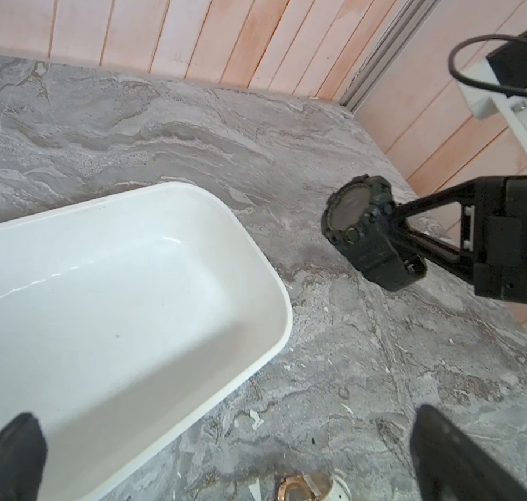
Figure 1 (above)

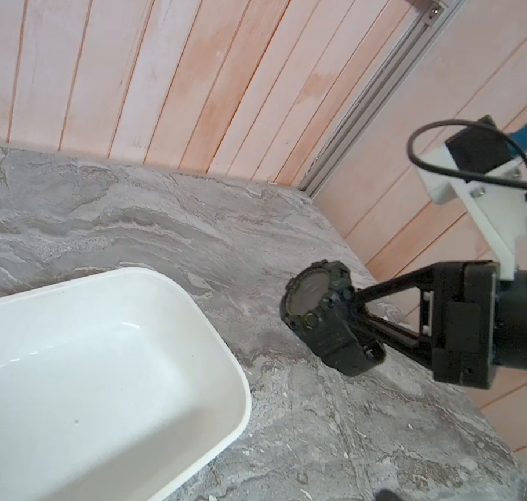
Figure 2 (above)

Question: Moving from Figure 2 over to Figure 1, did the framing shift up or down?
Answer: Down.

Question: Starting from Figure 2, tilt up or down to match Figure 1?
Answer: Down.

